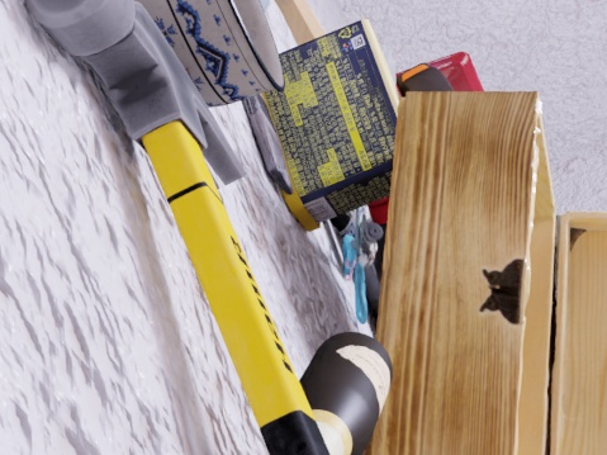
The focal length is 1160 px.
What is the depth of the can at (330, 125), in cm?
90.5
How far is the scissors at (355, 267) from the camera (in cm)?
96.8
